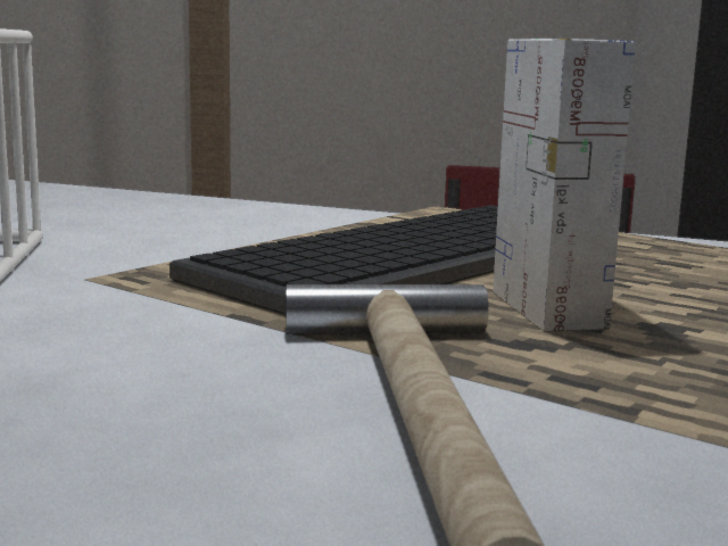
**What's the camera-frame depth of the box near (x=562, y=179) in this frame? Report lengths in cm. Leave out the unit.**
50.8

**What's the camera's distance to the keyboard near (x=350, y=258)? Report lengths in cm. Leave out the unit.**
62.5

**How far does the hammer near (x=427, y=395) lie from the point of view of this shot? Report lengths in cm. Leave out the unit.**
35.8

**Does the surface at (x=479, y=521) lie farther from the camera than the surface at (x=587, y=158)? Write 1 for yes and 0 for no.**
0

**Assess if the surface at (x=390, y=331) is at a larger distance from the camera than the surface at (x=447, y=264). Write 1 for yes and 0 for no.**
0

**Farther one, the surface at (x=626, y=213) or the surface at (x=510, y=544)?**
surface at (x=626, y=213)

